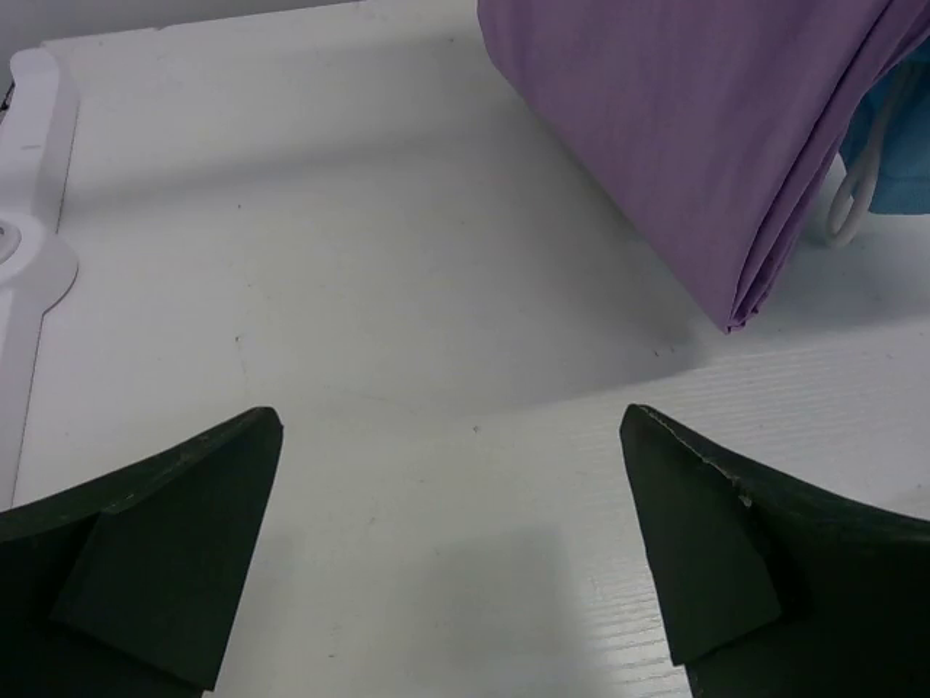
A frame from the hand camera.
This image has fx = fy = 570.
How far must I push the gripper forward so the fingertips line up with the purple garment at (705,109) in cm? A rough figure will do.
10 cm

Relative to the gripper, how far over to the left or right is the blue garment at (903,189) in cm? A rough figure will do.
17 cm to the right

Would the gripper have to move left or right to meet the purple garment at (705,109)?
right

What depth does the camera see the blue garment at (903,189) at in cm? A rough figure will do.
21 cm

